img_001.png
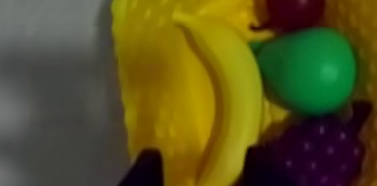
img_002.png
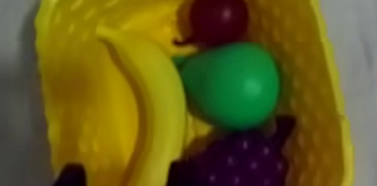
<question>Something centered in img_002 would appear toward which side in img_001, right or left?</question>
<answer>Right</answer>
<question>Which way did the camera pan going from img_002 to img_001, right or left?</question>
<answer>Left</answer>
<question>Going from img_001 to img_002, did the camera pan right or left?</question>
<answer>Right</answer>
